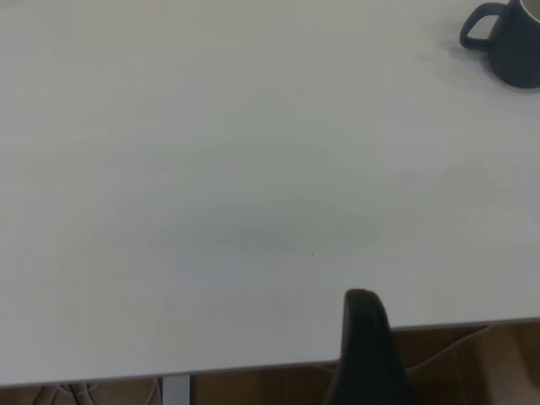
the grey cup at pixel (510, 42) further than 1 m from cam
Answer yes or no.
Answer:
no
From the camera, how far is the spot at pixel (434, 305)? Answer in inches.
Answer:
The spot at pixel (434, 305) appears at a camera distance of 18.4 in.
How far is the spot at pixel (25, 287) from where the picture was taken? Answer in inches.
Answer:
The z-distance from the camera to the spot at pixel (25, 287) is 18.8 in.
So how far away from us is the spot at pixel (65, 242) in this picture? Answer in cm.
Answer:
The range from the camera to the spot at pixel (65, 242) is 49.4 cm.
